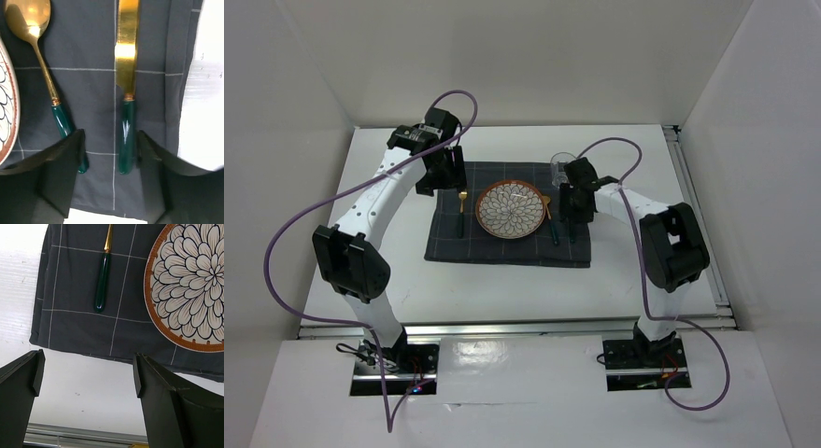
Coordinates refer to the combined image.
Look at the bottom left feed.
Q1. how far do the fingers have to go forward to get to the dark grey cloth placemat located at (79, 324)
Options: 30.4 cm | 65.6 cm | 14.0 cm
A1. 14.0 cm

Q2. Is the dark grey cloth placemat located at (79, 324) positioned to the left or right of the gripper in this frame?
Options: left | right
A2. left

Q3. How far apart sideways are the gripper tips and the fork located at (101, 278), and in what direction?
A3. Right 1.2 cm

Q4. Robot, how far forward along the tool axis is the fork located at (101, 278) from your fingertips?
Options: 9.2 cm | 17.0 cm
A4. 17.0 cm

